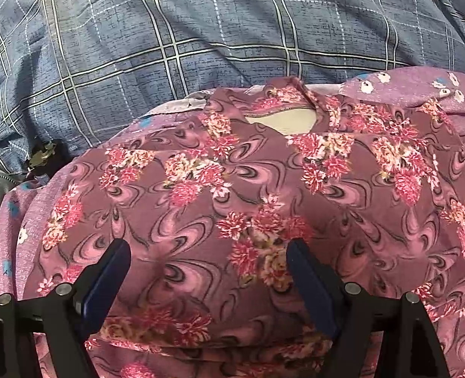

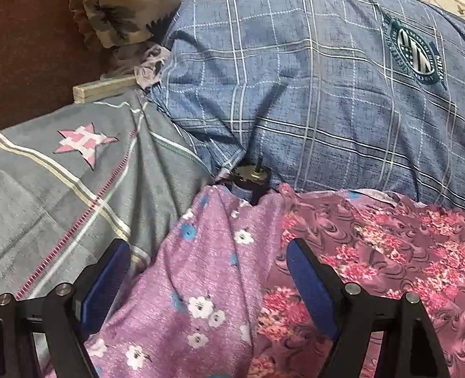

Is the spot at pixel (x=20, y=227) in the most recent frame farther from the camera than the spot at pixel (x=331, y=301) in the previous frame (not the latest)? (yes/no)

yes

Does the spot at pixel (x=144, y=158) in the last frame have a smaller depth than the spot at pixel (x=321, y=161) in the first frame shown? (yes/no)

no

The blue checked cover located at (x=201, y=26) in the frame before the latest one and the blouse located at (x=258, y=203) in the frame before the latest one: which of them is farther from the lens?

the blue checked cover

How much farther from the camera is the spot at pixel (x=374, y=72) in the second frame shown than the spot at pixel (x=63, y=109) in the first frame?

0.055 m

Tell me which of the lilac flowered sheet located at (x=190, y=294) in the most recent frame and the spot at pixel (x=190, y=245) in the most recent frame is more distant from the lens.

the spot at pixel (x=190, y=245) in the most recent frame

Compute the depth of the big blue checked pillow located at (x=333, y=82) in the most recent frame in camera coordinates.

0.324 m

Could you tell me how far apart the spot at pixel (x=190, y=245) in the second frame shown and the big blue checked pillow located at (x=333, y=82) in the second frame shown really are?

0.323 m

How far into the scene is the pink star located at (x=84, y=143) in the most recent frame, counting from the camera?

0.270 m

